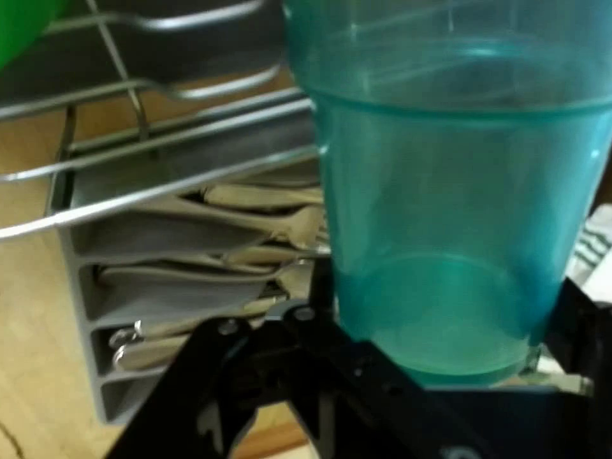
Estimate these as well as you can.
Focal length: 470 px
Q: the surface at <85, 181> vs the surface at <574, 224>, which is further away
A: surface at <85, 181>
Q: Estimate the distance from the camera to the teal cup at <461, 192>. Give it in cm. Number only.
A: 10.5
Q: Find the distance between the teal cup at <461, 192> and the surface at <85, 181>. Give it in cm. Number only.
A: 16.8
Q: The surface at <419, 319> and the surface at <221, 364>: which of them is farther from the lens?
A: surface at <419, 319>
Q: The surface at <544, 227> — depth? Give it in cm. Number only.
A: 11.0
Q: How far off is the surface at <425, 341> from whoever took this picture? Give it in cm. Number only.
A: 12.9
